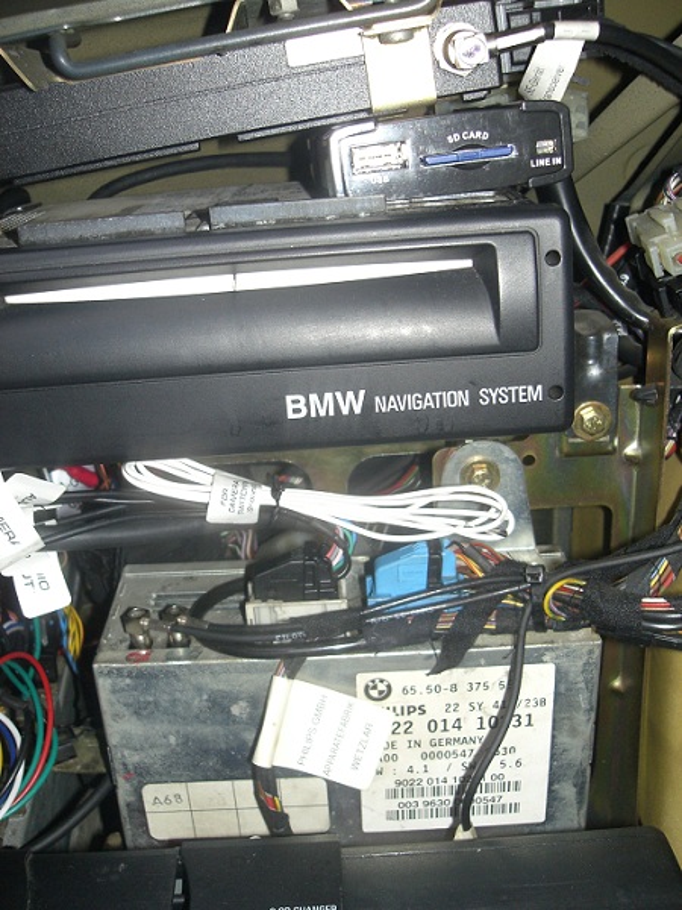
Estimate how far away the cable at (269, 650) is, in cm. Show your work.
Opposite edges: (203, 647), (362, 647)
Actual size ~ 4.9 cm
Apparent size = 362 - 203 = 159 px
Focal length ~ 1000 px
Distance from the camera = focal length * actual size / apparent size = 1000 * 4.9 / 159 = 30.8 cm
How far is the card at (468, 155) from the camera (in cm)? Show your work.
Opposite edges: (420, 162), (516, 151)
Actual size ~ 2.6 cm
Apparent size = sqrt((516 - 420)**2 + (162 - 151)**2) = 97 px
Distance from the camera = focal length * actual size / apparent size = 1000 * 2.6 / 97 = 26.8 cm
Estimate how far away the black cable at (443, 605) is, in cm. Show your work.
Opposite edges: (365, 615), (524, 585)
Actual size ~ 4.7 cm
Apparent size = sqrt((524 - 365)**2 + (615 - 585)**2) = 162 px
Distance from the camera = focal length * actual size / apparent size = 1000 * 4.7 / 162 = 29.0 cm
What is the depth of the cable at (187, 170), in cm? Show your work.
Opposite edges: (91, 193), (290, 159)
Actual size ~ 6.6 cm
Apparent size = sqrt((290 - 91)**2 + (193 - 159)**2) = 202 px
Distance from the camera = focal length * actual size / apparent size = 1000 * 6.6 / 202 = 32.7 cm
